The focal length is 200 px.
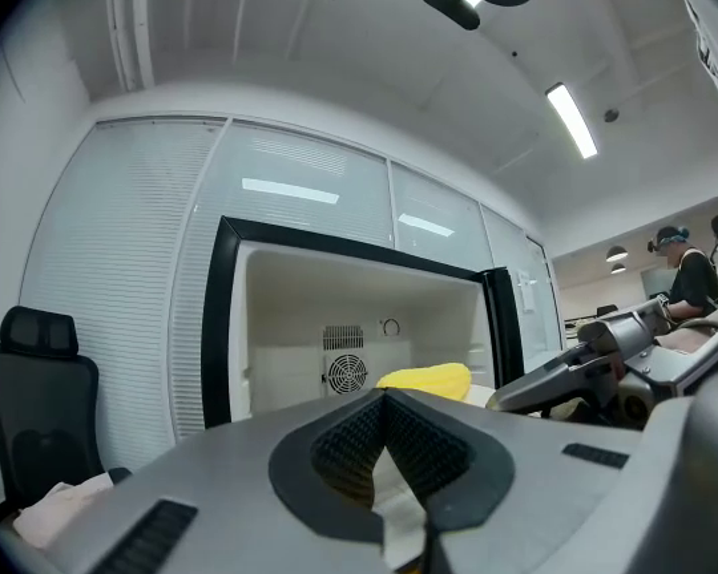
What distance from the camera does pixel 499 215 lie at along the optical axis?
186.6 centimetres

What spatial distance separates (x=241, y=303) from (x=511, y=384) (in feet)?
0.781

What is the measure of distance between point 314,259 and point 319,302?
190 millimetres

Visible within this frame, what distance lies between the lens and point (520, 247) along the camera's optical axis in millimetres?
1938

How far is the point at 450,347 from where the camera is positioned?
0.367m

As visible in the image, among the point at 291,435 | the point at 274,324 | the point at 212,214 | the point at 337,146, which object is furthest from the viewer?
the point at 337,146

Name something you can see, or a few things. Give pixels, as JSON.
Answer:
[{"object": "corn", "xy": [424, 382]}]

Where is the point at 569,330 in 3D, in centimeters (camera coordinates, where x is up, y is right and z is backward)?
(-77.0, 376.5, -242.5)

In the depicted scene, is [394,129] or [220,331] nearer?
[220,331]

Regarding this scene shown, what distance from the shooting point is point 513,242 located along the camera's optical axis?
1877 millimetres

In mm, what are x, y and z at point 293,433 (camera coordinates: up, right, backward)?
(-54, -26, -64)

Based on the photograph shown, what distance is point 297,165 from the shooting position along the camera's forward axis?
1.016 meters

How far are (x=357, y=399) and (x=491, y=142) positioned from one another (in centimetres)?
288.1

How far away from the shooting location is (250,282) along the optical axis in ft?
0.661

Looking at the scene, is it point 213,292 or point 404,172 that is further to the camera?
point 404,172

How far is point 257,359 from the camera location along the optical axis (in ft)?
1.044

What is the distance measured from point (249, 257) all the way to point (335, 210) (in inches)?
37.42

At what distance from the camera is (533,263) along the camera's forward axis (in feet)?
6.773
